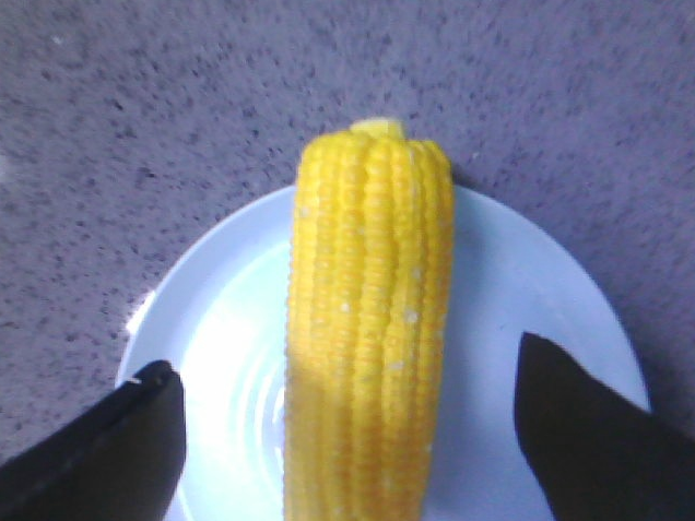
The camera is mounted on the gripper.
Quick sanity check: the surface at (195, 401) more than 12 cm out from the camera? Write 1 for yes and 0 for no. 1
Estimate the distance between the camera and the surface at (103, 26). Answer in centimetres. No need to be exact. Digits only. 24
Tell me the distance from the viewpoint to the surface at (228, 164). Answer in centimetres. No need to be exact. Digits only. 23
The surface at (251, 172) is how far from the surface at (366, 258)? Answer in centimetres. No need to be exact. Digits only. 9
